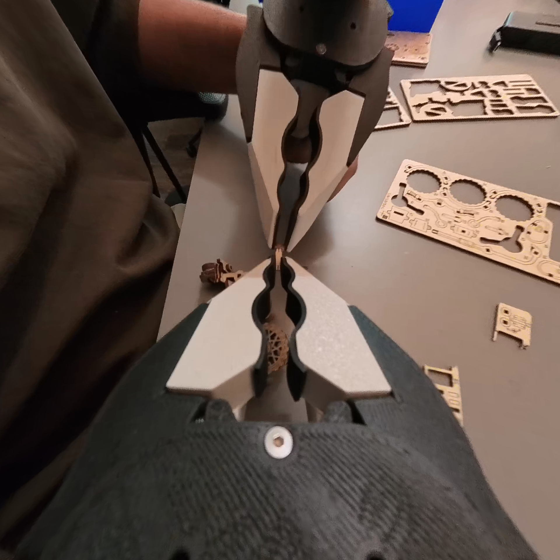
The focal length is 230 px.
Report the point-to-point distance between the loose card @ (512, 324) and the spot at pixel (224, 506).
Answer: roughly 22.7 cm
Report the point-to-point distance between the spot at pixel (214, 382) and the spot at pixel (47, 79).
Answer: roughly 27.1 cm
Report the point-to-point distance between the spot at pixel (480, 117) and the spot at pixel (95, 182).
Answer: roughly 42.3 cm
